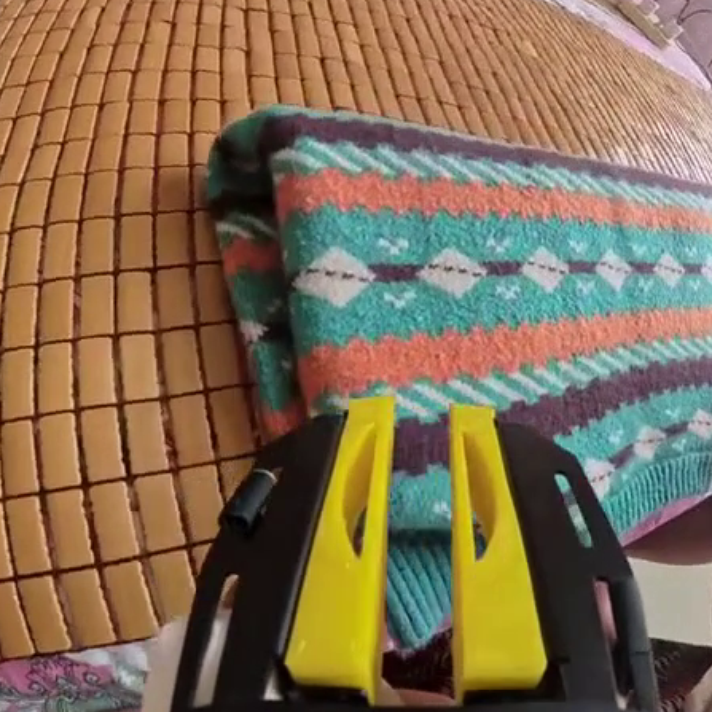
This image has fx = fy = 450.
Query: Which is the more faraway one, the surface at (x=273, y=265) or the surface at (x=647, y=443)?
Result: the surface at (x=647, y=443)
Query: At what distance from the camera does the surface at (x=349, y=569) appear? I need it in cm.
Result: 7 cm
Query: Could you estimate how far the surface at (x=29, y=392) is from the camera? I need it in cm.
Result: 19 cm
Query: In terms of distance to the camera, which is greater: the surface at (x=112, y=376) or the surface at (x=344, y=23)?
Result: the surface at (x=344, y=23)
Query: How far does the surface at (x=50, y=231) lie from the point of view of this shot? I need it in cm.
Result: 22 cm
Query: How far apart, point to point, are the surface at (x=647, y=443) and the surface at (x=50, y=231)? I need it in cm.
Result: 42 cm
